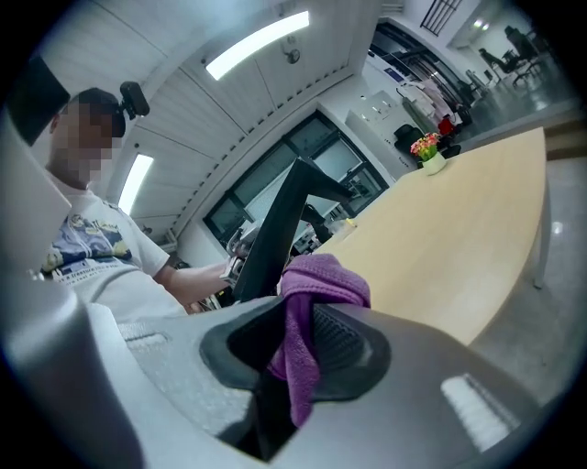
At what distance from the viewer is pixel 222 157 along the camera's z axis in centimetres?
213.7

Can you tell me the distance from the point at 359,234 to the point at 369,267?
307 millimetres

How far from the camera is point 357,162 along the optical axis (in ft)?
7.94

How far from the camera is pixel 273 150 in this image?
8.297 feet

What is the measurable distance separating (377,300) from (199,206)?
3.17 metres

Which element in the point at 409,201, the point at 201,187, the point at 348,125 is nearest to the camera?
the point at 409,201

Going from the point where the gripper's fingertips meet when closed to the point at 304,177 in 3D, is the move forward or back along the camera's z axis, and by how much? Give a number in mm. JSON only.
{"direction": "forward", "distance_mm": 71}

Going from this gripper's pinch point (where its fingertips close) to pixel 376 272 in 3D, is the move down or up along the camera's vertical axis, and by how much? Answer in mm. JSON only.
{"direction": "down", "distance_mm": 64}

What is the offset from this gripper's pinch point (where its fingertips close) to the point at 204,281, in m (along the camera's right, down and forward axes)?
(-0.235, 0.074, 0.199)

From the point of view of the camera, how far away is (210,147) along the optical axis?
68.97 inches

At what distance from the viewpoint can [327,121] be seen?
2314 millimetres

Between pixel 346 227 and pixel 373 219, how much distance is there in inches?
7.54

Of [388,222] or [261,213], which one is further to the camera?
[261,213]

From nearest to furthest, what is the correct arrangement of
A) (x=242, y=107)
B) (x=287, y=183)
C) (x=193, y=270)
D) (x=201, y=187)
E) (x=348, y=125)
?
1. (x=287, y=183)
2. (x=193, y=270)
3. (x=242, y=107)
4. (x=348, y=125)
5. (x=201, y=187)

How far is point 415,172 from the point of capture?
0.75m

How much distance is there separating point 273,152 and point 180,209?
2.23m

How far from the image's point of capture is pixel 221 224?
2.88 metres

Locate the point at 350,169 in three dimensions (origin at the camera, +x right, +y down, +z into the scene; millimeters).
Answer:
(982, -1184, 2442)

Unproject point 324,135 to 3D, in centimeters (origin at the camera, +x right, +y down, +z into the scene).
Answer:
(49.5, -191.7, 241.4)

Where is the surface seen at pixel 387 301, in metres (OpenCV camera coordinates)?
(0.191, 0.151, 0.254)

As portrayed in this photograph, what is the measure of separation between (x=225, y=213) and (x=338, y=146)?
107.75 inches

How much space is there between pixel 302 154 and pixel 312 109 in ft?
3.14

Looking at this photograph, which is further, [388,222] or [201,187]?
[201,187]

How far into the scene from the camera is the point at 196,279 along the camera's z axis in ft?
1.00

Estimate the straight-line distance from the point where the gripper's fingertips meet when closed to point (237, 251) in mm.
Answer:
204

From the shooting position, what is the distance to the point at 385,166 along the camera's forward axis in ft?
6.60
